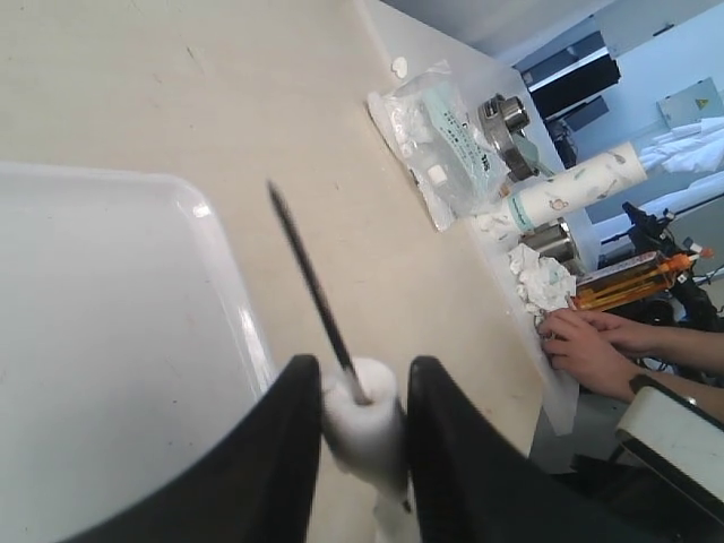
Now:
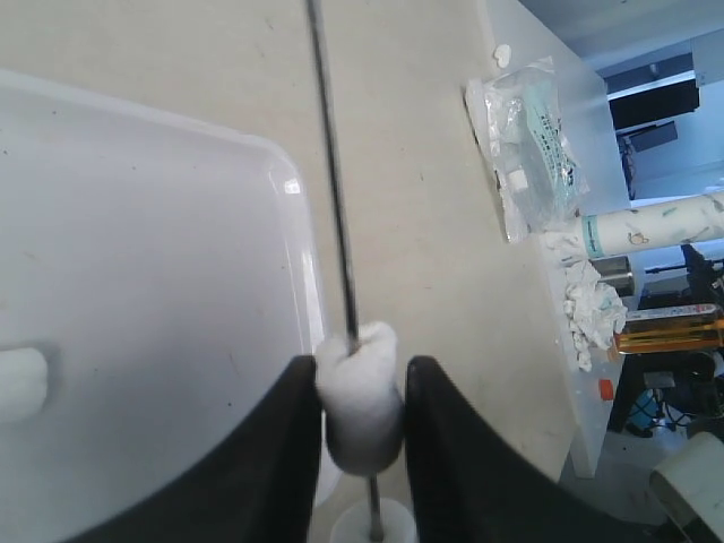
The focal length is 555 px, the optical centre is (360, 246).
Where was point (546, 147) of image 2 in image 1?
[455, 140]
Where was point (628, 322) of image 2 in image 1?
[581, 286]
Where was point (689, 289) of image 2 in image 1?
[633, 243]
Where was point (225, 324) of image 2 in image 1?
[158, 334]
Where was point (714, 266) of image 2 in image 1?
[657, 219]
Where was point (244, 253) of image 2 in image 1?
[166, 274]
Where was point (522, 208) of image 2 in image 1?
[445, 198]
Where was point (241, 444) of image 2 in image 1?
on the gripper
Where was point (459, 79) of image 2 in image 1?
[360, 95]
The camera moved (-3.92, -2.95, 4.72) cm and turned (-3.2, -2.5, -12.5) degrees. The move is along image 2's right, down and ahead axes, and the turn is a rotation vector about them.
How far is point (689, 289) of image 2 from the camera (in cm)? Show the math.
In image 1: (633, 243)
Lens distortion: small
Corrected for the turn = (633, 243) rotated by (3.2, 2.5, 12.5) degrees = (661, 275)
Parallax in x = 661 - 689 = -28 px
Pixels from centre = 661 - 360 = 301 px
Depth = (focal length * move right - pixels from centre * move ahead) / parallax = (555 * (-3.92) - 301 * 4.72) / (-28) = (-2175.6 - 1420.72) / (-28) = -3596.32 / (-28) = 128.4 cm
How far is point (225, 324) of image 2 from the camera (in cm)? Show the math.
In image 1: (158, 334)
Lens distortion: small
Corrected for the turn = (158, 334) rotated by (3.2, 2.5, 12.5) degrees = (175, 259)
Parallax in y = 259 - 324 = -65 px
Pixels from centre = 259 - 246 = 13 px
Depth = (focal length * move down - pixels from centre * move ahead) / parallax = (555 * (-2.95) - 13 * 4.72) / (-65) = (-1637.25 - 61.36) / (-65) = -1698.61 / (-65) = 26.1 cm
